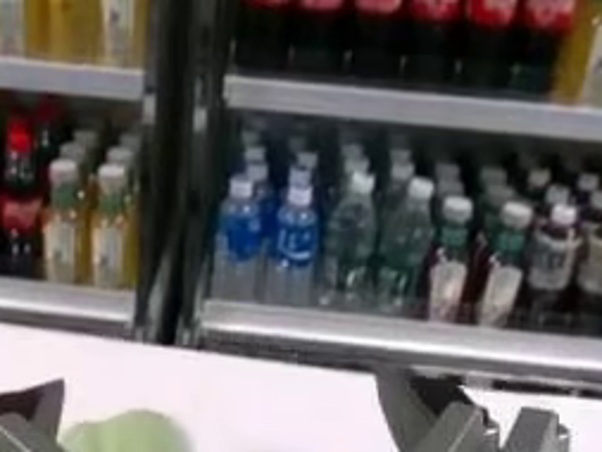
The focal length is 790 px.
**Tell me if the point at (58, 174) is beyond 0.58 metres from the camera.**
yes

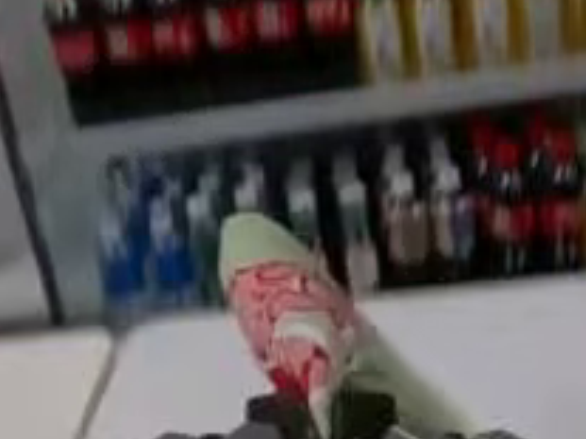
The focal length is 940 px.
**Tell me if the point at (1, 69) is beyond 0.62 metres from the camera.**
yes

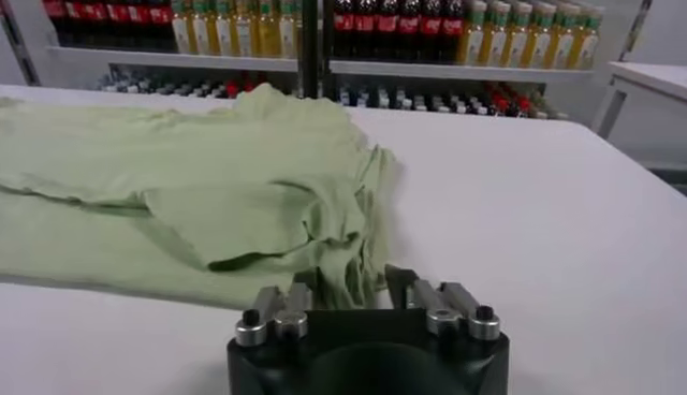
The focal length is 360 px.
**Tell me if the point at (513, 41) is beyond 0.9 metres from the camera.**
yes

